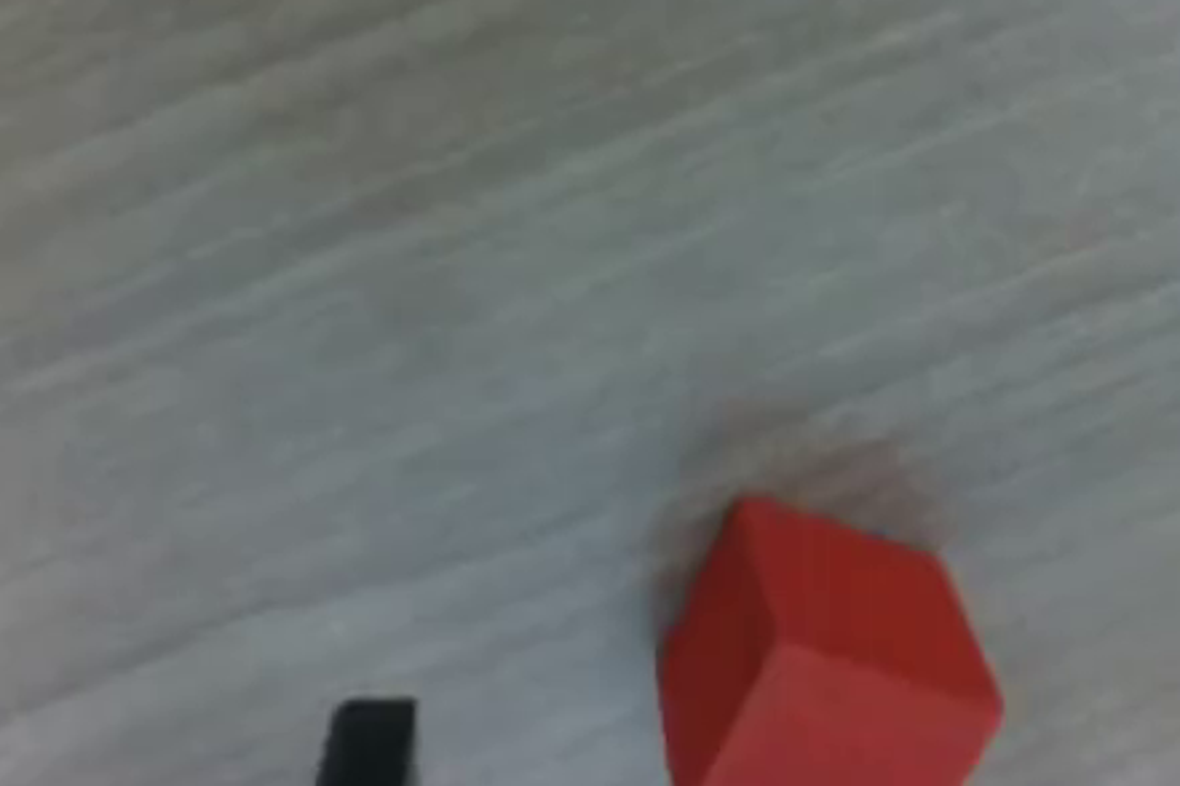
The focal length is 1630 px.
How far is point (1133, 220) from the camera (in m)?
0.172
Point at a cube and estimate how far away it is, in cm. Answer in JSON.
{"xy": [825, 672], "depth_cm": 16.3}
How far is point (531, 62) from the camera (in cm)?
16.4
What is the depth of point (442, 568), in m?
0.187
